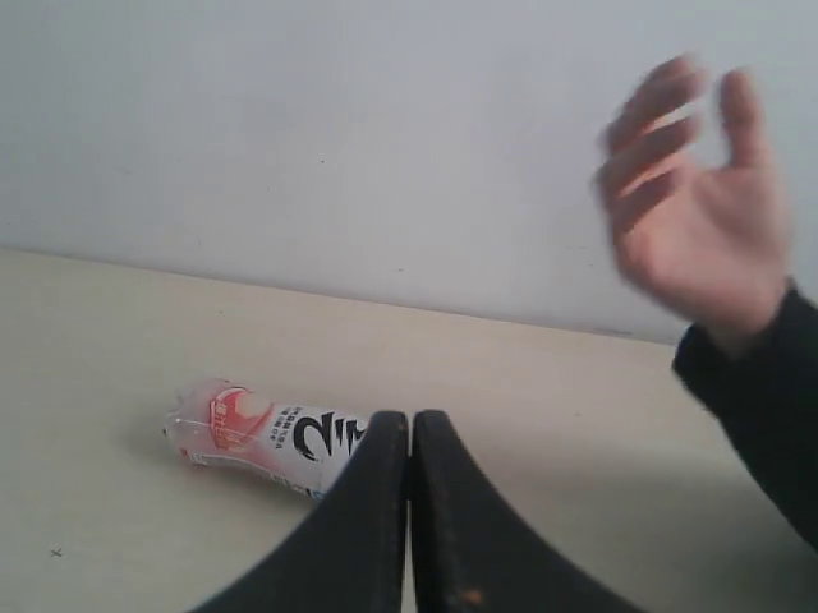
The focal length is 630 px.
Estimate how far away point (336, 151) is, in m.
0.64
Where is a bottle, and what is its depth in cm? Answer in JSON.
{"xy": [223, 424], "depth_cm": 49.4}
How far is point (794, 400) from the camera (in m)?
0.32
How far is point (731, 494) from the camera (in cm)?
51.1
